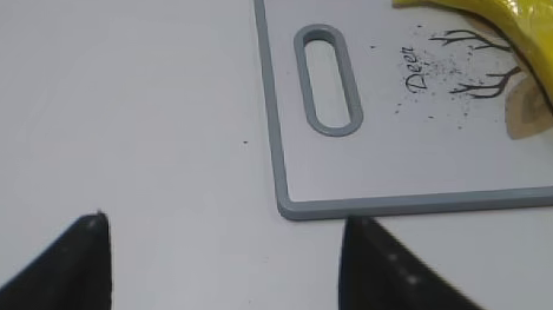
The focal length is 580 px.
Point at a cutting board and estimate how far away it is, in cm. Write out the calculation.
Position in the image: (435, 125)
Edges: (266, 103), (536, 84)
Apparent span = sqrt((536 - 266)^2 + (103 - 84)^2) = 271 px
True span ≈ 19.3 cm
Depth = focal length * true span / apparent span = 580 * 19.3 / 271 = 41.3 cm
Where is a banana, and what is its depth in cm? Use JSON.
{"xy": [545, 37], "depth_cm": 40.9}
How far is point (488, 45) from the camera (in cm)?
44.5
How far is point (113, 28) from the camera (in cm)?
49.9
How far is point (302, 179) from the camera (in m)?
0.385
